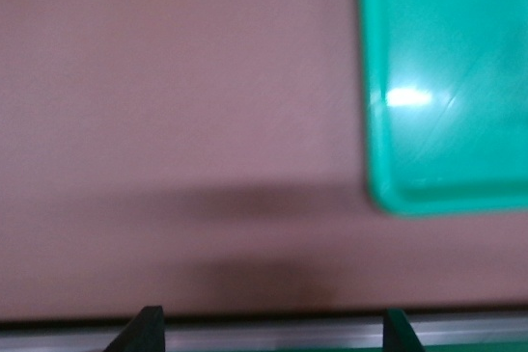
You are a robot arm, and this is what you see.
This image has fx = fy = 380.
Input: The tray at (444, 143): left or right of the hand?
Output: Right.
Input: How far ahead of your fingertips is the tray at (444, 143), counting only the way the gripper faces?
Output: 13.8 centimetres.
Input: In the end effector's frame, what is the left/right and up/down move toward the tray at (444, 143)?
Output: Right 12.4 centimetres and up 7.5 centimetres.
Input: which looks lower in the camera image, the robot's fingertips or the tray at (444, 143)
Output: The robot's fingertips.
